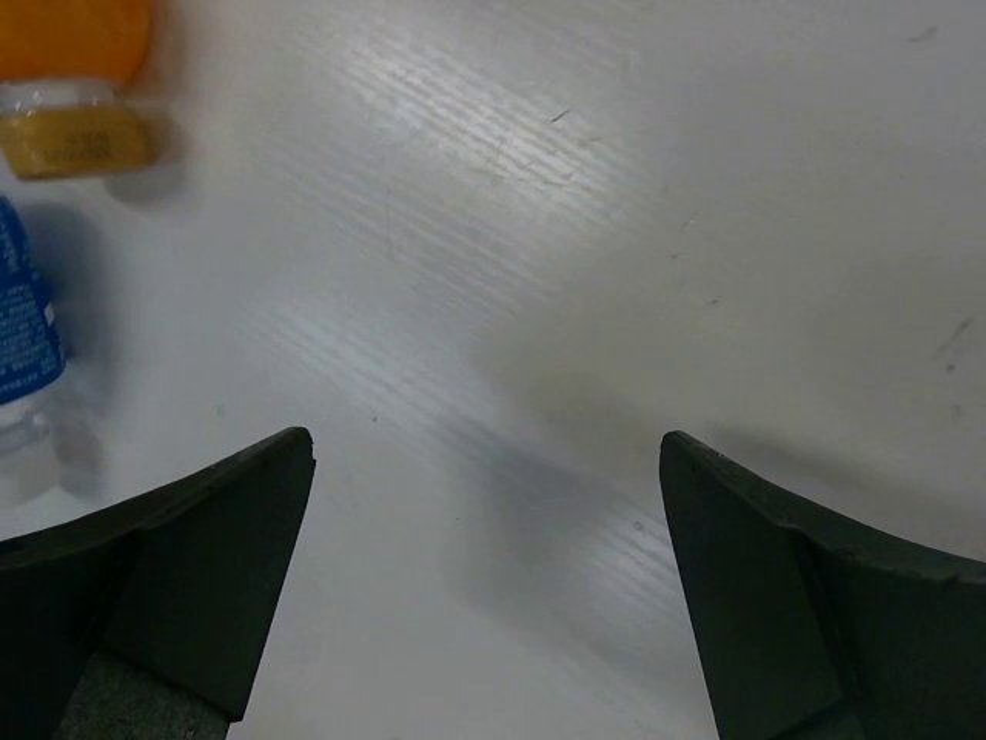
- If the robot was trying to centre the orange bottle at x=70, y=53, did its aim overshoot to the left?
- no
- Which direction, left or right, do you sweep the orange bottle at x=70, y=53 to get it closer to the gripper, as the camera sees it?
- right
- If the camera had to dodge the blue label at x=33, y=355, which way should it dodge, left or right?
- right
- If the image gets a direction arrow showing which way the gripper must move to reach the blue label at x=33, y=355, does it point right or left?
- left
